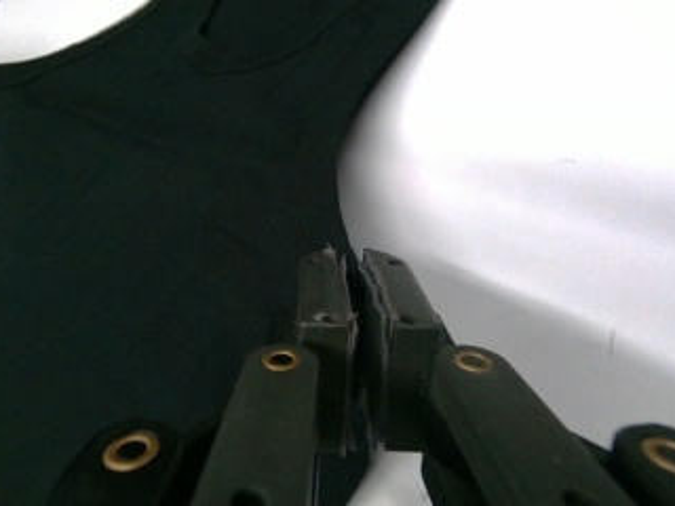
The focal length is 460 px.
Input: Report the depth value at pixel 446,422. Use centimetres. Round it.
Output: 6cm
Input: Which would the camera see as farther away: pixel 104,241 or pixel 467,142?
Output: pixel 104,241
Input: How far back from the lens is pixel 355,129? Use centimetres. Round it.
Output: 19cm
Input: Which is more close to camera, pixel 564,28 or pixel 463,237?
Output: pixel 463,237
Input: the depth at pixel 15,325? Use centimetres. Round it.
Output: 19cm
